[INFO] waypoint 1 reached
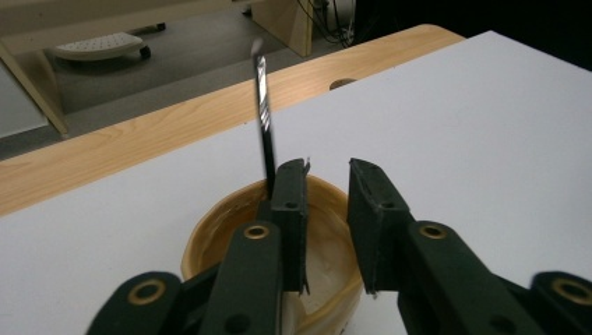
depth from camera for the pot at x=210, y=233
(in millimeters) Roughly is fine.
130
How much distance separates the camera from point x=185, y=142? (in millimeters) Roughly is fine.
301
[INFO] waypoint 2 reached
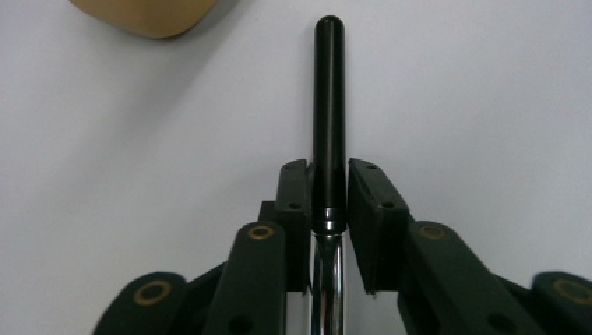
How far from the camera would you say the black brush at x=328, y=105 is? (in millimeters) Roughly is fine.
97
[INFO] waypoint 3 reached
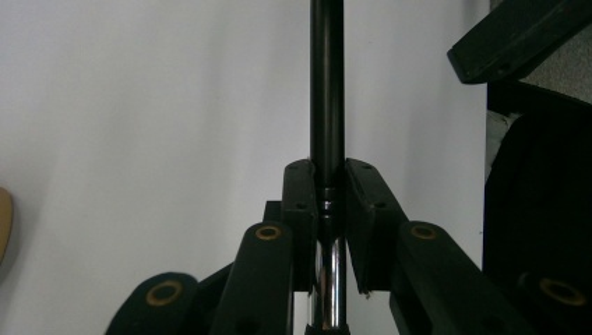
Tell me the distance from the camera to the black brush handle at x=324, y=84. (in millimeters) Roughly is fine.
88
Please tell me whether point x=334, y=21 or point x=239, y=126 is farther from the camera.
point x=239, y=126
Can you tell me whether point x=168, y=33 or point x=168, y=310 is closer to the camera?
point x=168, y=310
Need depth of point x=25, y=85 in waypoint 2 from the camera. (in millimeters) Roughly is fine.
124
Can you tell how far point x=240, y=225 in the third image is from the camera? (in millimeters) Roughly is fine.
198
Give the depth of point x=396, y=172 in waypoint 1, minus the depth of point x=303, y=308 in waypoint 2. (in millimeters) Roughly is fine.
161
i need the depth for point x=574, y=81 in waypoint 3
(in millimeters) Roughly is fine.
1048
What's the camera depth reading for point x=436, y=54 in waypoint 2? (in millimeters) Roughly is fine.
120
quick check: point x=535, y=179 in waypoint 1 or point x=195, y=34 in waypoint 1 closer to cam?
point x=535, y=179 in waypoint 1
